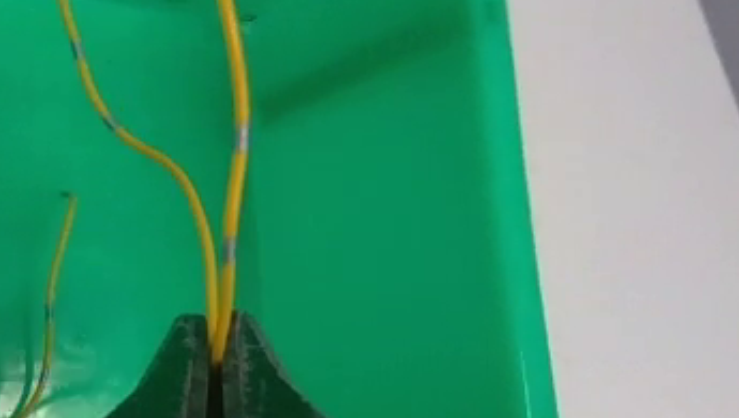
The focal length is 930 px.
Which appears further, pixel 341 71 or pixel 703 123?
pixel 703 123

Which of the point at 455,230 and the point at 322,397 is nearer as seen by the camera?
the point at 455,230

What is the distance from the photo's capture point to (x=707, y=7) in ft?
1.50

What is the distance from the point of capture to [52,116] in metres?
0.20

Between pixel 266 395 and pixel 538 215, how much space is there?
0.734 ft

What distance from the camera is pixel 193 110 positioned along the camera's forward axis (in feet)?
0.75

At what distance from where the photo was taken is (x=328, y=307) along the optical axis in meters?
0.20

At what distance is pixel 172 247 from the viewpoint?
21.9 centimetres

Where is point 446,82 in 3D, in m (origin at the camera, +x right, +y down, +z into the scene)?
(0.014, -0.024, 0.184)

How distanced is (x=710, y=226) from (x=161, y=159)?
24.7cm

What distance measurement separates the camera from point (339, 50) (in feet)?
0.66

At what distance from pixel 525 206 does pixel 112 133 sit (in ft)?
0.32

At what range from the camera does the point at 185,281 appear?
219mm

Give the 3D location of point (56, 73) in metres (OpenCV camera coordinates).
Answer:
(-0.072, -0.031, 0.206)

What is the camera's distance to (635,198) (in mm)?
354

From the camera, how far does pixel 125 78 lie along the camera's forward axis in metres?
0.22

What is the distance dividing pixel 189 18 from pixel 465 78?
0.09 m

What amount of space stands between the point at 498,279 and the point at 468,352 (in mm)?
15

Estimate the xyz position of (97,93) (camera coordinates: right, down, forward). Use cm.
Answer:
(-6.5, -2.8, 21.3)

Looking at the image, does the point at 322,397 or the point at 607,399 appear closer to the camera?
the point at 322,397

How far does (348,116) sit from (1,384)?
9.3 cm

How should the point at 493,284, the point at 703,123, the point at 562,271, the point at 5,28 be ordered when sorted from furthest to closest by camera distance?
the point at 703,123
the point at 562,271
the point at 5,28
the point at 493,284

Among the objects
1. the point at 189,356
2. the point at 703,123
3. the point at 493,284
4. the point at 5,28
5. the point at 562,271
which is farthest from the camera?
the point at 703,123
